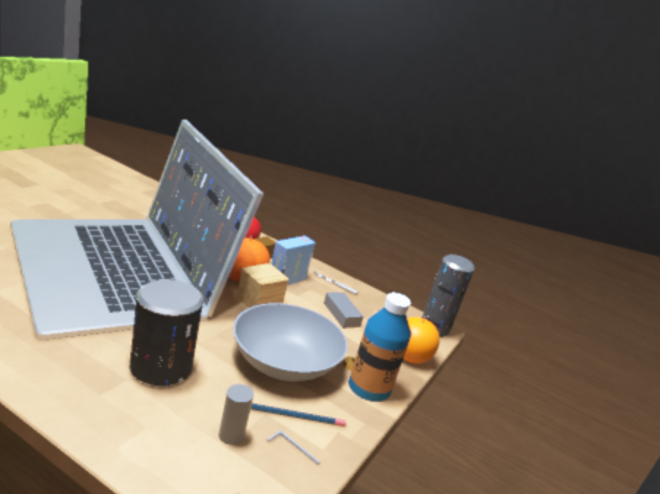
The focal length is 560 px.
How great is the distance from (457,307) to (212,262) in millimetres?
393

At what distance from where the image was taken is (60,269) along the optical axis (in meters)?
0.824

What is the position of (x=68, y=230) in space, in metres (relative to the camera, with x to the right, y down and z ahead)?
(-0.429, -0.027, 0.934)

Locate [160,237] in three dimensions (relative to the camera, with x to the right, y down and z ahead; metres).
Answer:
(-0.292, -0.016, 0.976)

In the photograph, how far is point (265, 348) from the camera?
0.777m

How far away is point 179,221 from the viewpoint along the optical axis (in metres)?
0.926

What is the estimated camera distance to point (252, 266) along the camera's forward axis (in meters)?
0.881

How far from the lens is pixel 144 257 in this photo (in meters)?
0.907

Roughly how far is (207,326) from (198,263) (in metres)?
0.104

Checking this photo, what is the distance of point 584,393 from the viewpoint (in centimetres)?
212.5

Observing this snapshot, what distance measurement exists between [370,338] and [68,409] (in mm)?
351

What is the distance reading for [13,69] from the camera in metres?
1.148

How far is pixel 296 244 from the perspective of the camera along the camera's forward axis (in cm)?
93.5

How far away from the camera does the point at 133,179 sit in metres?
1.228

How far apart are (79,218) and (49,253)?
6.41 inches

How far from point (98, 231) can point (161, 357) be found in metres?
0.393

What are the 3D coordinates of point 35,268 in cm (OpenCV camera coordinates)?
(-41.9, 3.1, 81.3)
